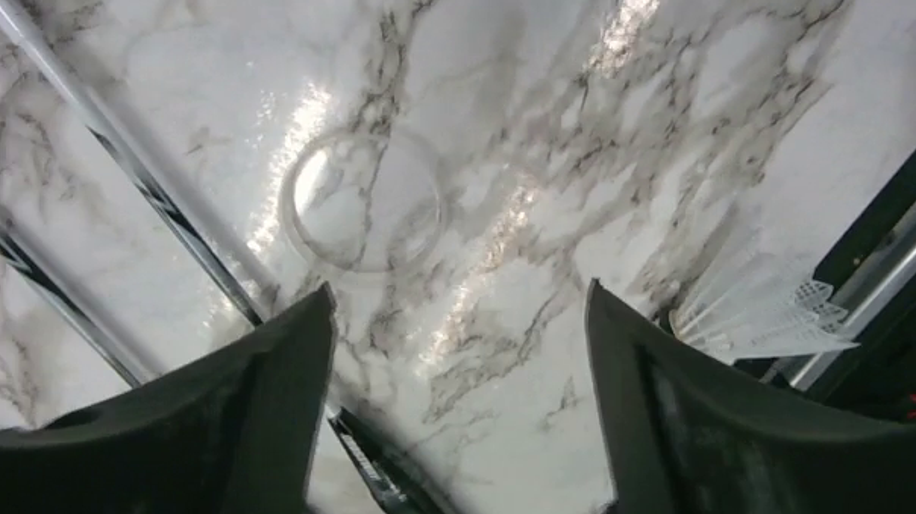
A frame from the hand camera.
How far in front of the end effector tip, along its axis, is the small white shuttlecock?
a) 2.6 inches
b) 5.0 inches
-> a
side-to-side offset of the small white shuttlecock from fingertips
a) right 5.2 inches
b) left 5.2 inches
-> a
